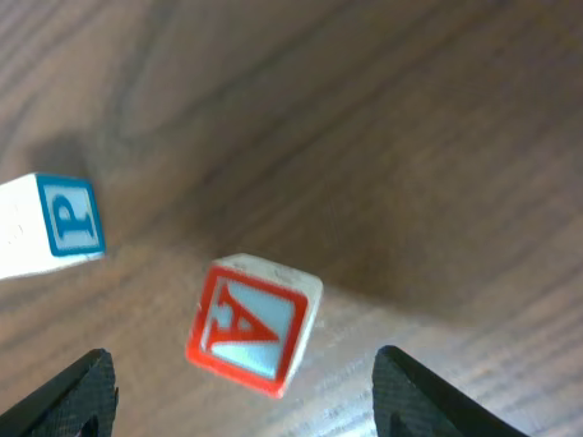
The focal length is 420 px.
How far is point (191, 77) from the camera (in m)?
0.15
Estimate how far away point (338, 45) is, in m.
0.13
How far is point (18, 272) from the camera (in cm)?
14.3
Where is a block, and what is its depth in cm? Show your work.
Pixel: (36, 221)
Opposite edges: (25, 176), (47, 271)
Size in the image = √((47 - 25)² + (271 - 176)²) = 98 px
Real size ≈ 3.3 cm
Depth = focal length · real size / size in the image = 420 · 3.3 / 98 = 14.1 cm
